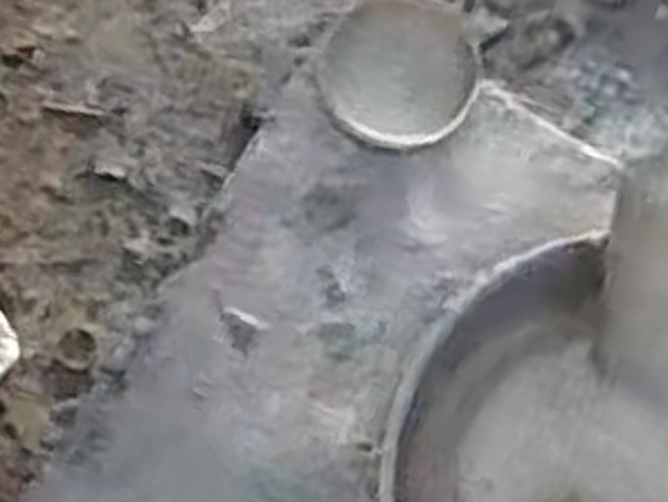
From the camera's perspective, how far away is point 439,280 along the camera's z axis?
1.737 feet

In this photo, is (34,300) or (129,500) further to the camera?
(34,300)

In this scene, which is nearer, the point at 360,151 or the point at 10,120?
the point at 360,151

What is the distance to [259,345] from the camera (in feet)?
1.708

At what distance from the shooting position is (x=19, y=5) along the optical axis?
24.05 inches

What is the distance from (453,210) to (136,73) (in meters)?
0.163

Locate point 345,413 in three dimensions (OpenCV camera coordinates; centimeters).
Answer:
(0.4, 6.0, 51.8)

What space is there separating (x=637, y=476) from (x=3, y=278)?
269 millimetres

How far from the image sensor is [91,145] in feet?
1.972

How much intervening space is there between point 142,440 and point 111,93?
0.171 m

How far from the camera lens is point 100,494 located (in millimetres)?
505

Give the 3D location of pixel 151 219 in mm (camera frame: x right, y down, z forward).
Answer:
(-79, -14, 596)

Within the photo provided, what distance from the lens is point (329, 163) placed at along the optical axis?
54.0 cm

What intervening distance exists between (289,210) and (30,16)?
0.546 ft

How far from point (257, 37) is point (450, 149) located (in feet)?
0.392

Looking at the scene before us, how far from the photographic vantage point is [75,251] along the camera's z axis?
0.591 m

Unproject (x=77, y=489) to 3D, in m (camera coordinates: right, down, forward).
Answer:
(-0.094, 0.088, 0.505)

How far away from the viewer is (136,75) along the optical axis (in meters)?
0.609

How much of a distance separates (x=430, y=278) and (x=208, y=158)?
125 millimetres

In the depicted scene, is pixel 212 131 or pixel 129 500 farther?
pixel 212 131

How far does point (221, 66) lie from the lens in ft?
2.002
